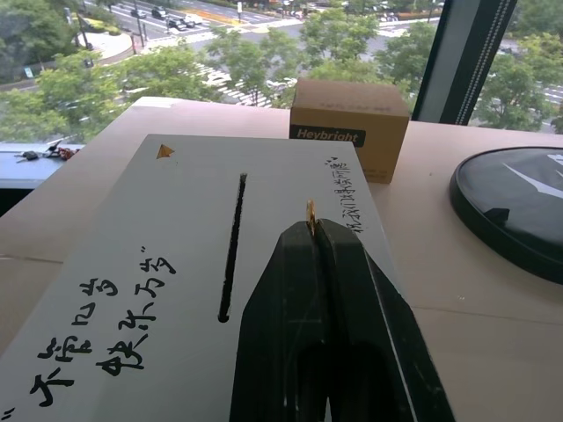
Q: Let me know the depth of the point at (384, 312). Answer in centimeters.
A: The depth is 6.2 cm.
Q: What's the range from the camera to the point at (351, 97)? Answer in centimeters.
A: Approximately 37.7 cm.
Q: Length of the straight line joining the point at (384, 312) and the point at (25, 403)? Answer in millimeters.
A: Somewhere around 85 mm.
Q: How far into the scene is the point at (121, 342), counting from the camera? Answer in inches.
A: Maybe 3.7 in.
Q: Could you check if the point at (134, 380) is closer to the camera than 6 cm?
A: No.
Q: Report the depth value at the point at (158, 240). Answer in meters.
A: The point at (158, 240) sits about 0.126 m away.
